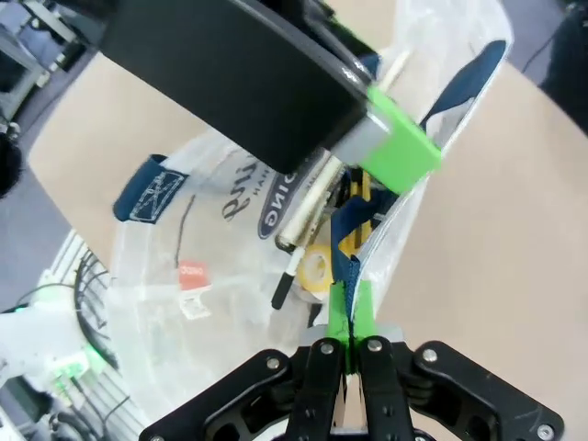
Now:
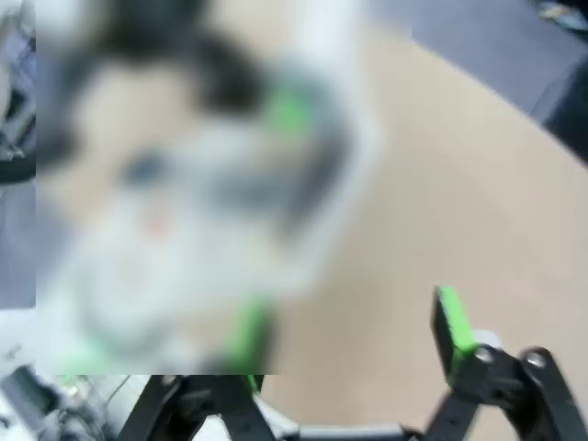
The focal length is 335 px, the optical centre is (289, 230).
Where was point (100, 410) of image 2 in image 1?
[98, 423]
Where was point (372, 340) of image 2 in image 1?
hidden
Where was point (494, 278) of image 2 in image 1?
[557, 315]
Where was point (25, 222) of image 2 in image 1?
[22, 197]
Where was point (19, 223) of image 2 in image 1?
[16, 198]
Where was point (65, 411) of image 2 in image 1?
[59, 418]
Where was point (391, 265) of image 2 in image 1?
[458, 297]
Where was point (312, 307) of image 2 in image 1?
hidden
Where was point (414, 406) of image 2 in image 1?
out of view
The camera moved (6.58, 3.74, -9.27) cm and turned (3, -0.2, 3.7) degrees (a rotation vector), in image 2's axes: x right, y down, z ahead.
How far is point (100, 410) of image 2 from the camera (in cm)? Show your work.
Match in image 1: (98, 423)
Lens distortion: too large to triangulate
Depth ~ 59.4 cm
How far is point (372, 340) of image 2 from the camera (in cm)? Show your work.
Match in image 1: hidden, so can't triangulate
Depth ~ 42.7 cm
